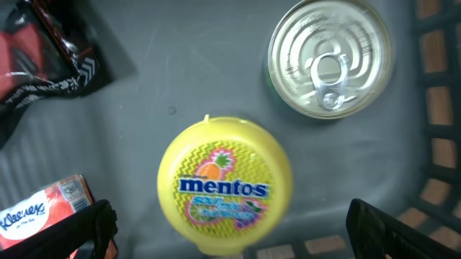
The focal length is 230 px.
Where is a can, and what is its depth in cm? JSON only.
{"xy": [330, 53], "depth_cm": 13.8}
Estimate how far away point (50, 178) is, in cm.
18.6
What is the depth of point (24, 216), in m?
0.159
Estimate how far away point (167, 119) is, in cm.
18.0
